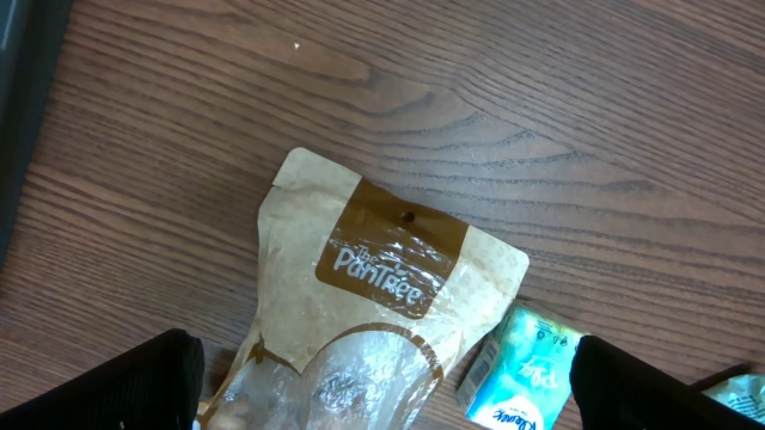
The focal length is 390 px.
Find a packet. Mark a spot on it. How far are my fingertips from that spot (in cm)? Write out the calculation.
Where the fingertips would meet: at (379, 353), depth ≈ 9.5 cm
Packet: at (514, 392), depth ≈ 22.3 cm
Forward = object depth − fingertip depth = 22.3 − 9.5 = 12.8 cm
Right of the fingertips ≈ 7.7 cm
Down from the fingertips ≈ 6.8 cm
Distance = √(forward² + right² + down²) = √(12.8² + 7.7² + 6.8²) = 16.4 cm
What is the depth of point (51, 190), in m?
0.23
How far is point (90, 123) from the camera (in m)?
0.23
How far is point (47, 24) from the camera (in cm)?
20.3
